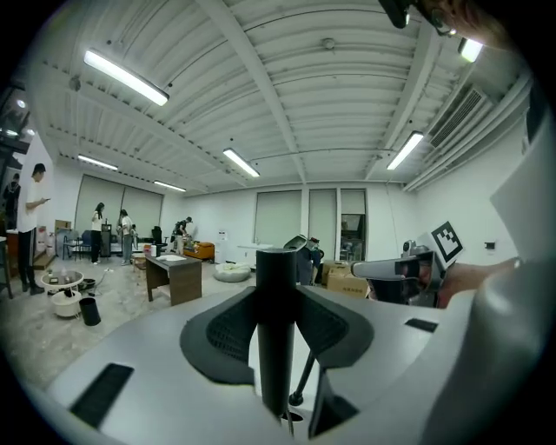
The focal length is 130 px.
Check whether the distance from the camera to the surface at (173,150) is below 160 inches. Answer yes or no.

yes

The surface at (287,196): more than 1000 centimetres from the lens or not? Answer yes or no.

no

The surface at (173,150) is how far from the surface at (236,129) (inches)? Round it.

69 inches

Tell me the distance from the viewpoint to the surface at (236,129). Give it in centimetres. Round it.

196 centimetres

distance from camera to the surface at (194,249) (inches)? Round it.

167 inches

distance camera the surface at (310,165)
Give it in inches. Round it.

123 inches

